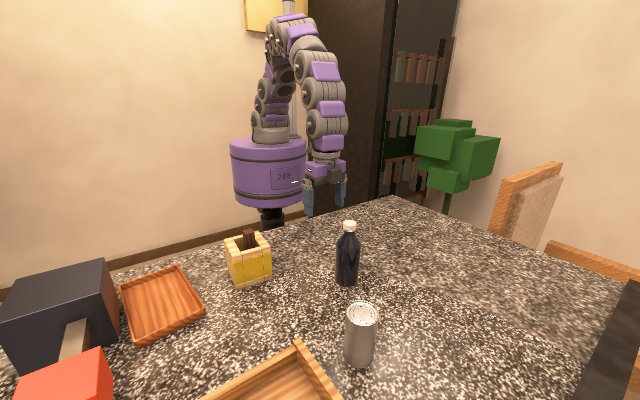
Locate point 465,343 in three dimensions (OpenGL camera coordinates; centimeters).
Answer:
(30.6, -30.2, -54.7)

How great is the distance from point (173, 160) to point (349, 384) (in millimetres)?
2155

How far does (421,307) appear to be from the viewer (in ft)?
2.10

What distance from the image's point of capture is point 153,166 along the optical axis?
2.04 meters

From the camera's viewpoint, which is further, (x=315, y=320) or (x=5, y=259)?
(x=5, y=259)

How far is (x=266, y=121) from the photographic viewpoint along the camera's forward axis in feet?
3.46

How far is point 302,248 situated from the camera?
2.870 feet

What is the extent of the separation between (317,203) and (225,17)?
1.79 m

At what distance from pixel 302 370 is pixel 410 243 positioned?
1.920 feet

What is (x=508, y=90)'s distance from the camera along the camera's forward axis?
6.363 ft

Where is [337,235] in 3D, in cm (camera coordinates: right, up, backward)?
(6.5, -13.1, -95.9)

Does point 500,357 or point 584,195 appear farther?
point 584,195

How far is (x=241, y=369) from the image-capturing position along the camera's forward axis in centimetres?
48.8

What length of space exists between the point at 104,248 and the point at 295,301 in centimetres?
212.3

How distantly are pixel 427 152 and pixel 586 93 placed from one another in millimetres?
962

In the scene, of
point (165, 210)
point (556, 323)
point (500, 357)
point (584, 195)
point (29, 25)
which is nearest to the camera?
point (500, 357)

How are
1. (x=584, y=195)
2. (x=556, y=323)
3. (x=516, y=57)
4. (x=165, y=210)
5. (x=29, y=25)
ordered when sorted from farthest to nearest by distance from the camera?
(x=165, y=210), (x=516, y=57), (x=584, y=195), (x=29, y=25), (x=556, y=323)

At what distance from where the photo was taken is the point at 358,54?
1.90 metres

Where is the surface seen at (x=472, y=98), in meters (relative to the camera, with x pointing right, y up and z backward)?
(1.261, 0.839, -2.151)

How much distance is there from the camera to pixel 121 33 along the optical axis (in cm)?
169.9

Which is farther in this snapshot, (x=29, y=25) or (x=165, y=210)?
(x=165, y=210)

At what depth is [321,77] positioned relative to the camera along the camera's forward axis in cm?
56.7

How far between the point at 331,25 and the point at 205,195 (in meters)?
1.77
